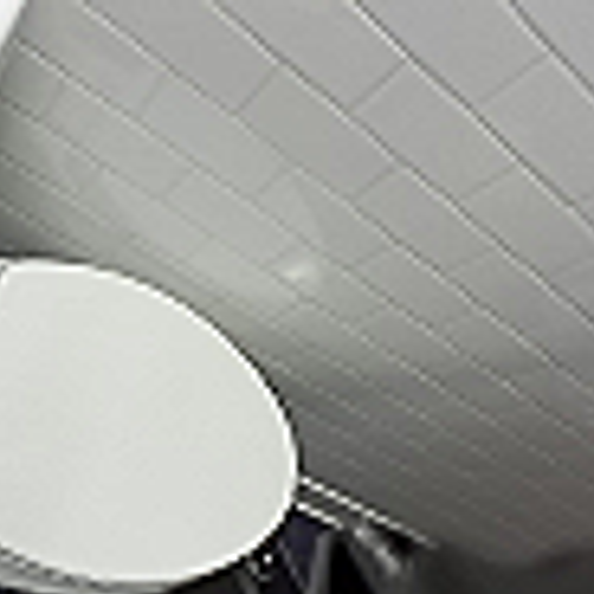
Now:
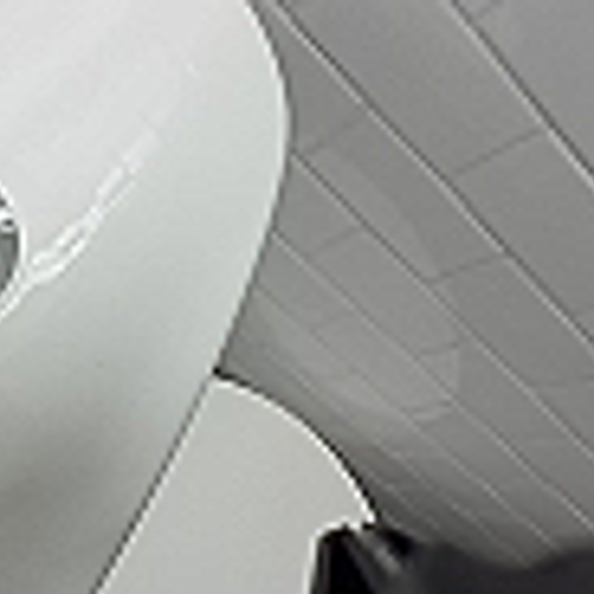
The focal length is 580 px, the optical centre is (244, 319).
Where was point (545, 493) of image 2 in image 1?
[401, 321]
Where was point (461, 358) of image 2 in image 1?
[289, 189]
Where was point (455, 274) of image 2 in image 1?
[255, 98]
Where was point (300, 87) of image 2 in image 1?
out of view
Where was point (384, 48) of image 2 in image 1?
out of view
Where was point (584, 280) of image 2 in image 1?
[348, 73]
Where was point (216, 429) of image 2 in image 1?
[100, 315]
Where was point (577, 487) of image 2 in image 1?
[421, 303]
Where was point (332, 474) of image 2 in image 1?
[220, 349]
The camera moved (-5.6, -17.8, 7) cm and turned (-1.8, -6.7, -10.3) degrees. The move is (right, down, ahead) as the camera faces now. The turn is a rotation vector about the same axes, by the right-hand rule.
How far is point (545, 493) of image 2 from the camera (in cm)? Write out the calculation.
In image 1: (401, 321)
Lens distortion: small
Corrected for the turn = (401, 321) rotated by (1.8, 6.7, 10.3) degrees = (475, 338)
Parallax in y = 338 − 493 = -155 px
Pixels from centre = 338 − 319 = 19 px
Depth = (focal length × move down − pixels from centre × move ahead) / parallax = (580 × (-17.8) − 19 × 7) / (-155) = (-10324 − 133) / (-155) = -10457 / (-155) = 67.5 cm
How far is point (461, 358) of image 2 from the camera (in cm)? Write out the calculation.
In image 1: (289, 189)
Lens distortion: small
Corrected for the turn = (289, 189) rotated by (1.8, 6.7, 10.3) degrees = (383, 184)
Parallax in y = 184 − 358 = -174 px
Pixels from centre = 184 − 319 = -135 px
Depth = (focal length × move down − pixels from centre × move ahead) / parallax = (580 × (-17.8) − (-135) × 7) / (-174) = (-10324 − (-945)) / (-174) = -9379 / (-174) = 53.9 cm
